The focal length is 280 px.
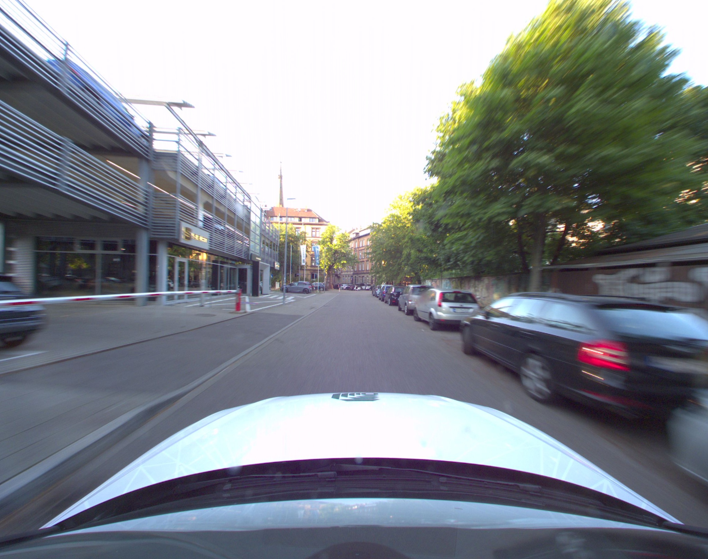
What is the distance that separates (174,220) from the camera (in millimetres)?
13668

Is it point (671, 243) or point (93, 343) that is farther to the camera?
point (671, 243)

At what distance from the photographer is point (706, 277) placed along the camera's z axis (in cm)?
570

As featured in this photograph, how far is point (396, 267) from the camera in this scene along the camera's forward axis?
31.6 m

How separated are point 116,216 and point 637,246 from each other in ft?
61.6

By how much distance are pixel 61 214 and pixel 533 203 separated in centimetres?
1807

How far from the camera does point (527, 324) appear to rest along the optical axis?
426 cm

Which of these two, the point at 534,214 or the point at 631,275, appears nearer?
the point at 631,275

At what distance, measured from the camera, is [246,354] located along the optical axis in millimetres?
6114

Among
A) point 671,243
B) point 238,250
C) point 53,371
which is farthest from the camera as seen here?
point 238,250

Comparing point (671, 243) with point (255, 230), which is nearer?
point (671, 243)

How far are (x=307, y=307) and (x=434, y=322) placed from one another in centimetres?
1105

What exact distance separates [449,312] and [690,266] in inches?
209

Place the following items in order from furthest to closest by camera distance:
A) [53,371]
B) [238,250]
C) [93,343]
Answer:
[238,250]
[93,343]
[53,371]

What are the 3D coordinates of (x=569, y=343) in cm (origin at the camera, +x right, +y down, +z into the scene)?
(255, 75, 338)

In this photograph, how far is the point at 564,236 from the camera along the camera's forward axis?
1498 centimetres

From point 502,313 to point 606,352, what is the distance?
196cm

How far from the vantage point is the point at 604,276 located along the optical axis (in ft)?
26.1

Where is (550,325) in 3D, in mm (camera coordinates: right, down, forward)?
(2636, 618, 3846)

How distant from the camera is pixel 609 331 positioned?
10.3ft

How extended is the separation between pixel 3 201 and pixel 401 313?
688 inches

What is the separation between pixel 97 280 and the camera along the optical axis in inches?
534

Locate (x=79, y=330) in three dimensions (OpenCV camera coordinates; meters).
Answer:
(-7.49, 1.38, 7.64)
